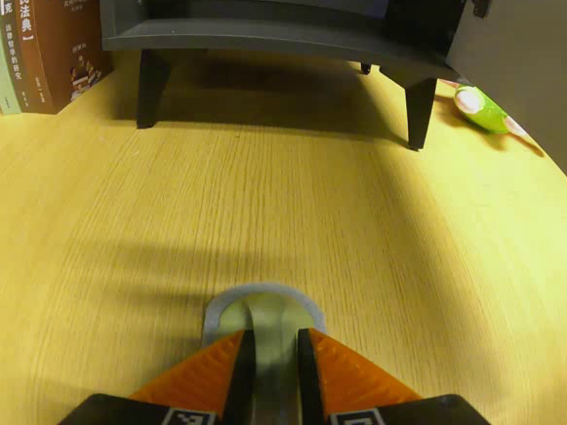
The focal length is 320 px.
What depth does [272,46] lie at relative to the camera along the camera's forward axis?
0.772 feet

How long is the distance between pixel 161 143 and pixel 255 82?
0.204m

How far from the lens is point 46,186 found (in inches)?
9.75

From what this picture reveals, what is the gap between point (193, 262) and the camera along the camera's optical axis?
0.221 metres

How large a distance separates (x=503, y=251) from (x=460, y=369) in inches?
5.82

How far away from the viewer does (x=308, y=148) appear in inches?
13.02

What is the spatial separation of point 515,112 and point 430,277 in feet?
0.540

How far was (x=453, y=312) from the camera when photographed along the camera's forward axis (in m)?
0.212

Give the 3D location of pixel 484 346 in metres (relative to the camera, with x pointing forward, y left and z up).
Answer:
(0.191, -0.159, -0.125)

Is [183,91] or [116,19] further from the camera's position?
[183,91]

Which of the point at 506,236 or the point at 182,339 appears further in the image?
the point at 506,236

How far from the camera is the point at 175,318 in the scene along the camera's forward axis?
190 mm

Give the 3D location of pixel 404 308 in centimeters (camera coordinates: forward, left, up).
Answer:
(21.3, -9.0, -8.3)

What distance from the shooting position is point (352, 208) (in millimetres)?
278

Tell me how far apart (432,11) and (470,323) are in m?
0.378

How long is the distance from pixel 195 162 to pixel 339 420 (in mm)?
277

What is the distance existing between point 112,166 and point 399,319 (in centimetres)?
30.1

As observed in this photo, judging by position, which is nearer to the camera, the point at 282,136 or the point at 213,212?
the point at 213,212

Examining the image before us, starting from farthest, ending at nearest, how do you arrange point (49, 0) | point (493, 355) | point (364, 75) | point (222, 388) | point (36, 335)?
1. point (364, 75)
2. point (49, 0)
3. point (493, 355)
4. point (36, 335)
5. point (222, 388)

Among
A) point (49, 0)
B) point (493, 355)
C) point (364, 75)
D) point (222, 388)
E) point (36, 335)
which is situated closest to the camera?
point (222, 388)

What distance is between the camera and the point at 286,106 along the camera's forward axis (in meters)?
0.387

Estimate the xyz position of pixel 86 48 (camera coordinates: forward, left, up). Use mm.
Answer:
(343, 302, 278)

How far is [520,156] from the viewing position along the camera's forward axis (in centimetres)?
38.9
